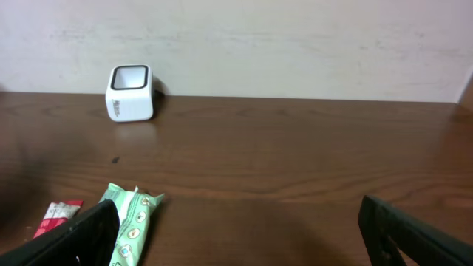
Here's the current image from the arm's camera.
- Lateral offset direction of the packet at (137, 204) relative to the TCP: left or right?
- Left.
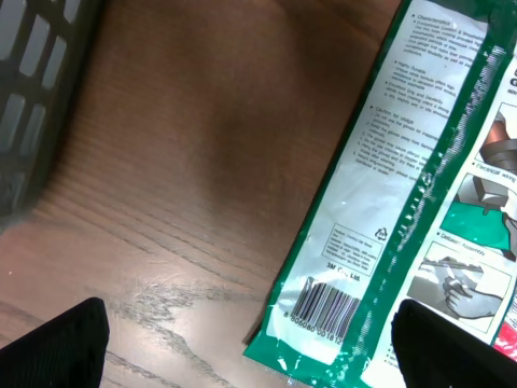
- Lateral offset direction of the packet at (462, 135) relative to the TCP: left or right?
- Right.
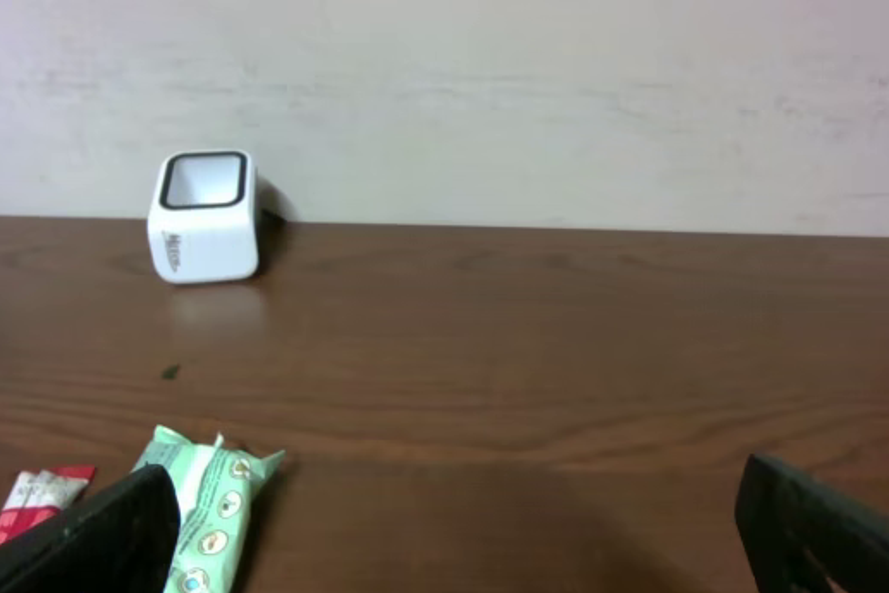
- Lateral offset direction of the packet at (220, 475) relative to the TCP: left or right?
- Left.
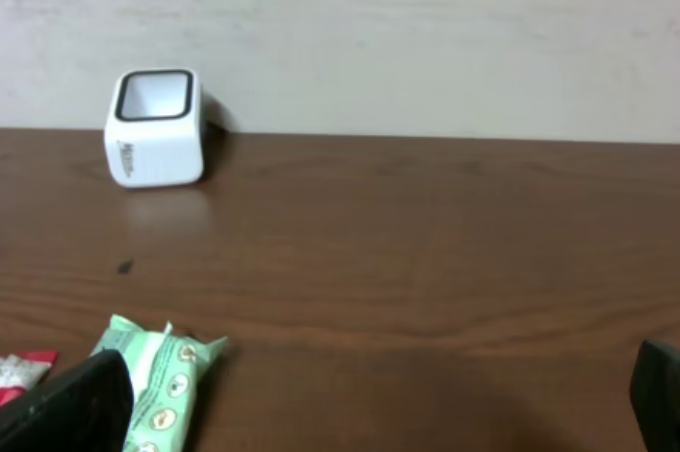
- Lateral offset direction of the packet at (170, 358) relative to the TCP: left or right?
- Left.
